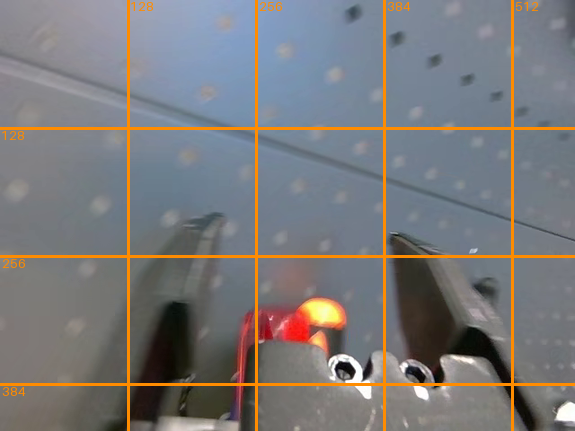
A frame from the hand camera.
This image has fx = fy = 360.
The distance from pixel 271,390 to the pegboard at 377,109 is 143 mm.
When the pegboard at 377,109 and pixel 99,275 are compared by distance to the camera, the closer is pixel 99,275.
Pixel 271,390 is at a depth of 63 mm.
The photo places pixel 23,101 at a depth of 116 mm.
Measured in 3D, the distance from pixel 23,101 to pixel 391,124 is 151 mm.
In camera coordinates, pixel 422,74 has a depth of 174 mm.
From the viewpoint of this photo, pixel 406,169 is 183 mm away.
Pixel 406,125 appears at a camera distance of 177 mm.
